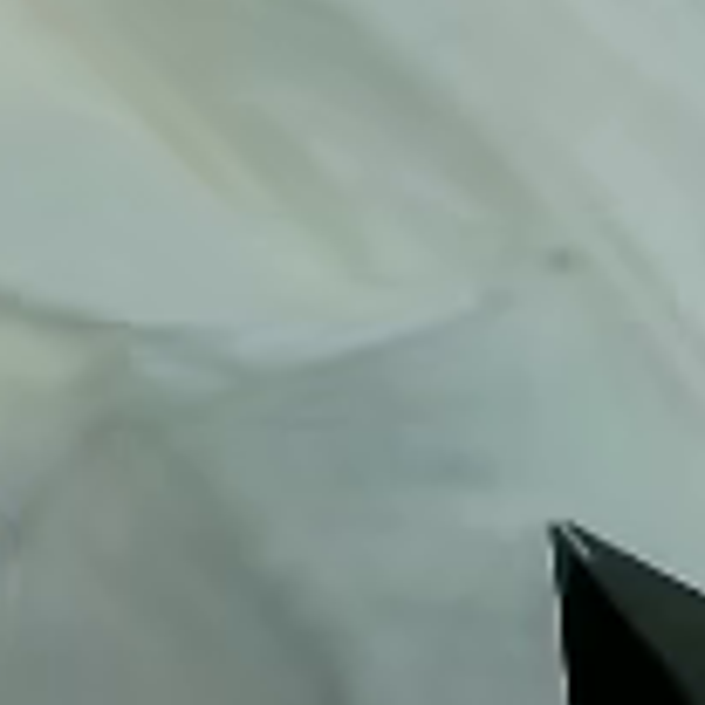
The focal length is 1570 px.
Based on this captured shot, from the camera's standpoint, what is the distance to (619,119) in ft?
0.73

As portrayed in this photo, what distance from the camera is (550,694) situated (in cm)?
23.0

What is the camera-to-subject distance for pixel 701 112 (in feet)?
0.73

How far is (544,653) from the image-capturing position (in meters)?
0.23
